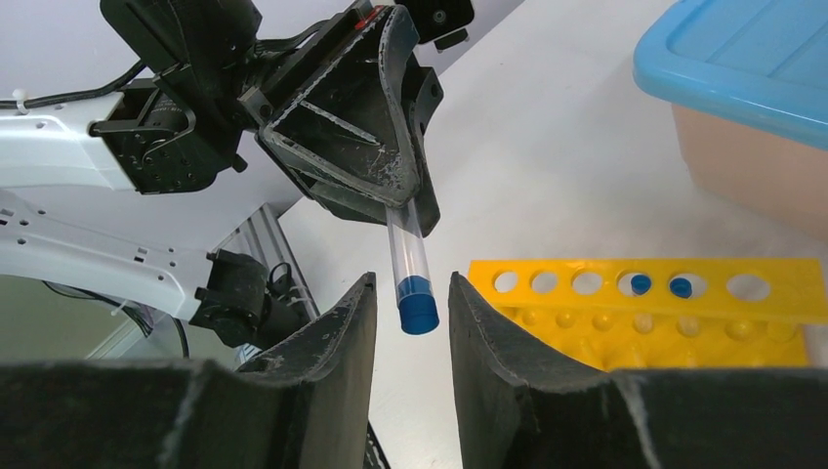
What translation, in centimeters, carries the fingertip point onto the blue-capped tube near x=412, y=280? Express it along the camera axes: x right, y down, z forward.
Answer:
(0.0, -0.2, -0.9)
Measured from the gripper fingertips, where does the blue lid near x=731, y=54 sit? Use centimeters and the camera axes x right, y down, z forward, and give x, y, z.
Answer:
(21.7, -14.0, 13.5)
